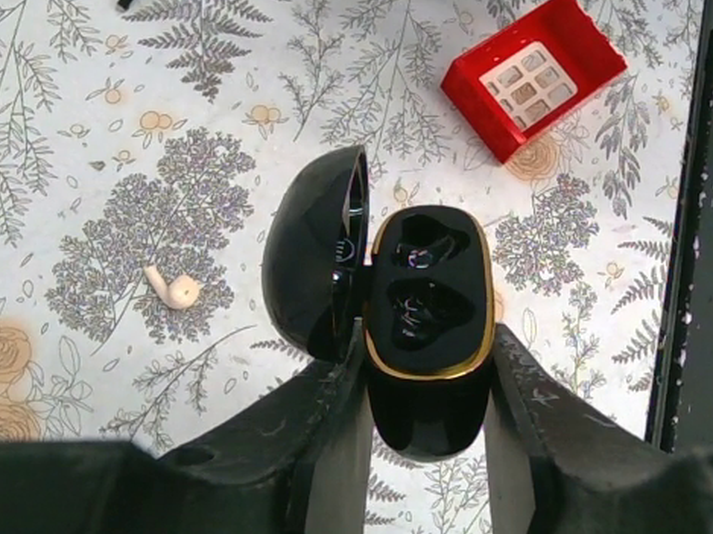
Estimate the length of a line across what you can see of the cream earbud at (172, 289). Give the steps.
Real size ≈ 2.6 cm
Opposite edges: (149, 284), (198, 296)
Apparent size = √((198 − 149)² + (296 − 284)²) = 50 px
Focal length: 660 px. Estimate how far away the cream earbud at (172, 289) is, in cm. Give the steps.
Distance = focal length × real size ÷ apparent size = 660 × 2.6 ÷ 50 = 34.3 cm
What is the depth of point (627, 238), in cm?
41.8
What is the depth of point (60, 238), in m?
0.337
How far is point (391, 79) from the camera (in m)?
0.405
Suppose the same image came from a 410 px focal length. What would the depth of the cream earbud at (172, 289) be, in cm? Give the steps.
Distance = focal length × real size ÷ apparent size = 410 × 2.6 ÷ 50 = 21.3 cm
